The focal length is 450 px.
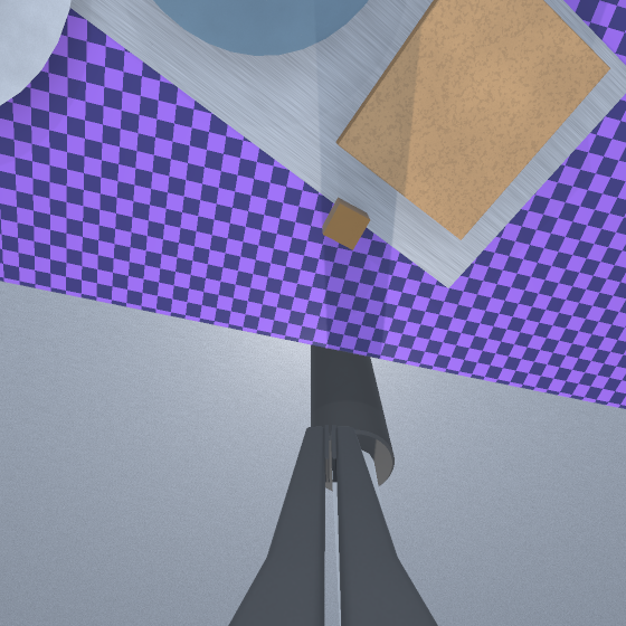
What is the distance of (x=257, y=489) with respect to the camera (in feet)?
5.543

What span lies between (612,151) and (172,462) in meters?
1.627

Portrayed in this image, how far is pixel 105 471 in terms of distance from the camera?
1651 millimetres

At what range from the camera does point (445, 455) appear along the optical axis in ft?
5.332

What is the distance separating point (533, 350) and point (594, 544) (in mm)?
1896

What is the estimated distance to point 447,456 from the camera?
1.627m

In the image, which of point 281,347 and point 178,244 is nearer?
point 178,244

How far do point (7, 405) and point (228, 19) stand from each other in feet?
5.412

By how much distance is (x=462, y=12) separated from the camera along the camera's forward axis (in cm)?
29.5

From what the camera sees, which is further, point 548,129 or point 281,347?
point 281,347

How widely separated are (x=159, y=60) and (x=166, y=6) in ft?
0.136

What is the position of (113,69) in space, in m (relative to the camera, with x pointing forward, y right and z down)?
(0.340, -0.152, -0.185)

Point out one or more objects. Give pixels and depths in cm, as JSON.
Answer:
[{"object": "box", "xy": [471, 104], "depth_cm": 31.7}, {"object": "block", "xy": [345, 224], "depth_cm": 36.0}]

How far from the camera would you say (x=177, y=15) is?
0.305m

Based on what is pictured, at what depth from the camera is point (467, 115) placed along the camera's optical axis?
320 mm

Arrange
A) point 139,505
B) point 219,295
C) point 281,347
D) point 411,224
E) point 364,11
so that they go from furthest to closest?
point 139,505
point 281,347
point 219,295
point 411,224
point 364,11

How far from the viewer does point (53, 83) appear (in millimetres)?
343

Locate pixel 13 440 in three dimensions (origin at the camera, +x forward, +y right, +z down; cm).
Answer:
(159.1, -106.7, 45.6)
